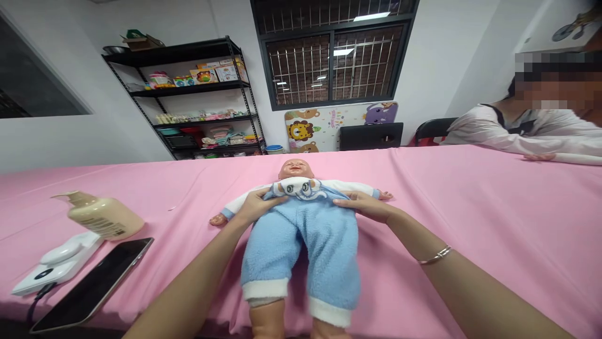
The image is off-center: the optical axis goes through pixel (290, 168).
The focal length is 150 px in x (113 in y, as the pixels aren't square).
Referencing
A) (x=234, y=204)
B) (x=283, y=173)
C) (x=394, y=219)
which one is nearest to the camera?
(x=394, y=219)

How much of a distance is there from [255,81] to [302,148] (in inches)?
52.27

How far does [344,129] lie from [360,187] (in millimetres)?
2111

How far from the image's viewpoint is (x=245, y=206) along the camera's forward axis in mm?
307

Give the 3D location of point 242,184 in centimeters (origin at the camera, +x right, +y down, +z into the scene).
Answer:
(-18.3, 7.8, 56.8)

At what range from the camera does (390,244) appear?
293 millimetres

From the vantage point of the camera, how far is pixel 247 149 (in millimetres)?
2278

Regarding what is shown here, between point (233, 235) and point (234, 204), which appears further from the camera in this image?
point (234, 204)

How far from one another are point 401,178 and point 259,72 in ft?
7.591

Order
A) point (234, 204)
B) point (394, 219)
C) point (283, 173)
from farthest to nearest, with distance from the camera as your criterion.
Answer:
1. point (283, 173)
2. point (234, 204)
3. point (394, 219)

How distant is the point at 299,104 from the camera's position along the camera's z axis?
7.191ft

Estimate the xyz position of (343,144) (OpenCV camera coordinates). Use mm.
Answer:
(839, -518, 2410)

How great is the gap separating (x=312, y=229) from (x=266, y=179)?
36.8 centimetres

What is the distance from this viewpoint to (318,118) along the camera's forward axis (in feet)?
6.980

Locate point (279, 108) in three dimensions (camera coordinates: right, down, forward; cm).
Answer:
(-16.9, -116.0, 215.1)

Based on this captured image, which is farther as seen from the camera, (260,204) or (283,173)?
(283,173)

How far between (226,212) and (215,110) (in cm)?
231.5

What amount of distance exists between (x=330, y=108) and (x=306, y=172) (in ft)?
6.939

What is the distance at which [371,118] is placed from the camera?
2.221 m

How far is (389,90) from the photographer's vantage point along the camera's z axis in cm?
200.2

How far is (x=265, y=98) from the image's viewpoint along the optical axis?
2.050 m

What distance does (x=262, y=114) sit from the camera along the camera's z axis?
214.6 cm
